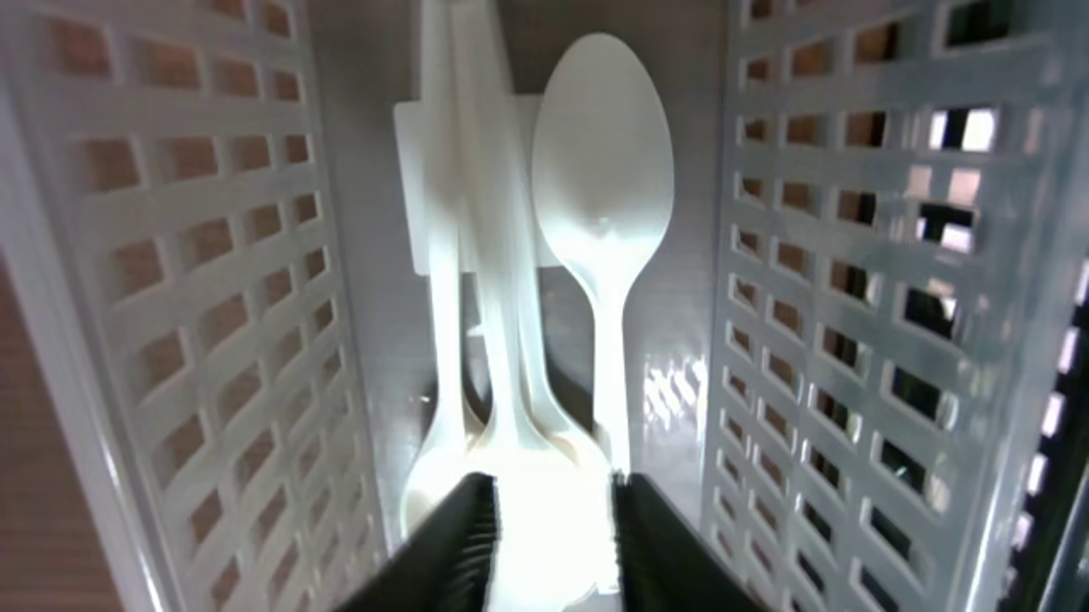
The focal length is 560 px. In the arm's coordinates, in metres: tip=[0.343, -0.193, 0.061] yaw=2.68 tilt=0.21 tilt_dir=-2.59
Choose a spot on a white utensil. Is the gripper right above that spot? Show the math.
White utensil: pixel (603, 152)
Going straight down, the gripper lands at: (520, 365)
Gap right in the picture ≈ 0.022 m
Gap up in the picture ≈ 0.058 m
Picture right, in the arm's axes = (cos(yaw), sin(yaw)) = (cos(2.68), sin(2.68)) = (-0.895, 0.445)
Picture up, in the arm's axes = (-sin(yaw), cos(yaw)) = (-0.445, -0.895)
Move = gap right * picture right + gap up * picture up = 0.022 * (-0.895, 0.445) + 0.058 * (-0.445, -0.895) = (-0.045, -0.042) m
New position = tip + move = (0.343, -0.193) + (-0.045, -0.042) = (0.298, -0.235) m
Distance to move = sqrt((-0.045)^2 + (-0.042)^2) = 0.062 m
Lined up (within 0.02 m)? 0.062 >= 0.02, so no
